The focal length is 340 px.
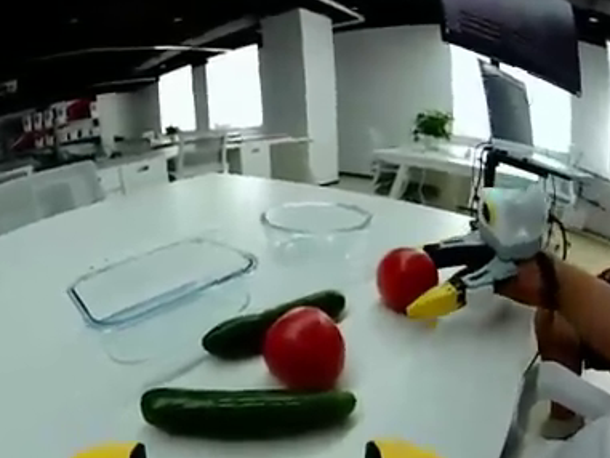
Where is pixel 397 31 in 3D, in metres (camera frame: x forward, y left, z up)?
(4.246, -1.446, 2.924)

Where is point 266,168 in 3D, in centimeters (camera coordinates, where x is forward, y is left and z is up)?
(331.6, 36.9, 59.9)

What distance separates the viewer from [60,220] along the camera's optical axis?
823 mm

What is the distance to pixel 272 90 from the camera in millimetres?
4205

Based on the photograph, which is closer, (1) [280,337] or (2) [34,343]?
(1) [280,337]

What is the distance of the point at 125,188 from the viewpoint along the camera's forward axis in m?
2.250

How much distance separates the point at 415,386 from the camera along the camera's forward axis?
0.854 feet

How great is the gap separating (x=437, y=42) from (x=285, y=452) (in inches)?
199.78

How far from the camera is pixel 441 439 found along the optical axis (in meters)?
0.203

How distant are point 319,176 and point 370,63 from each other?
6.827 feet

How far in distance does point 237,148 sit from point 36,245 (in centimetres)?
249.6

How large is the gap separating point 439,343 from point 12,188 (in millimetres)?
1247

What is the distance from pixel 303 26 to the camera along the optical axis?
3.696m

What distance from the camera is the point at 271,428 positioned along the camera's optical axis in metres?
0.205

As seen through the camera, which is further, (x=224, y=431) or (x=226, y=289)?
(x=226, y=289)

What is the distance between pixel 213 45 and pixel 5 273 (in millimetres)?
6075

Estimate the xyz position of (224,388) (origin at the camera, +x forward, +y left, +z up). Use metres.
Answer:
(0.255, 0.065, -0.133)

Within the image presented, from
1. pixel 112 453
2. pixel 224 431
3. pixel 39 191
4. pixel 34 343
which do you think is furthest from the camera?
pixel 39 191

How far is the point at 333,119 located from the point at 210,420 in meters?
4.432

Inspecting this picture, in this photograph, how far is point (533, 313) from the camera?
365 millimetres

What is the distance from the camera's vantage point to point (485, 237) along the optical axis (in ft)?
1.203

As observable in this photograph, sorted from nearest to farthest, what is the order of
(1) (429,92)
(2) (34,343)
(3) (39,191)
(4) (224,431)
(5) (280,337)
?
(4) (224,431), (5) (280,337), (2) (34,343), (3) (39,191), (1) (429,92)

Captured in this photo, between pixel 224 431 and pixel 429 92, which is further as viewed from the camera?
pixel 429 92
